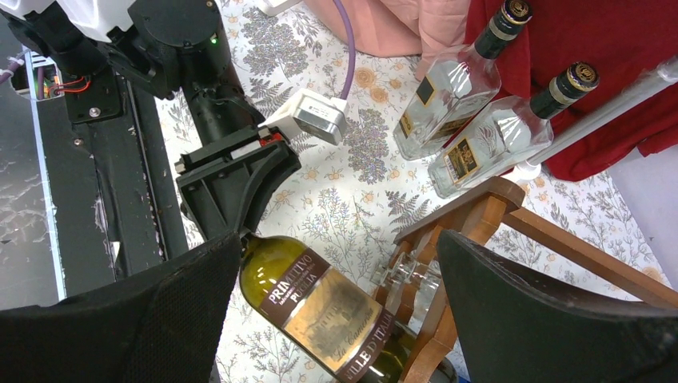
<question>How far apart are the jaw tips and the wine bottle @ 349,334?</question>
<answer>Measured from the fingertips, the wine bottle @ 349,334 is 6.2 inches away.</answer>
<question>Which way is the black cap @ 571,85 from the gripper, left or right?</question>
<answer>To reach the black cap @ 571,85, the hand has to go right.</answer>
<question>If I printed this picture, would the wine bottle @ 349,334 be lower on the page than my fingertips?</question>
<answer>Yes.</answer>
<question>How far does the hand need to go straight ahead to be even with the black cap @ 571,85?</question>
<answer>Depth-wise, along the approach, the black cap @ 571,85 lies in front of the fingers by 7.2 inches.</answer>
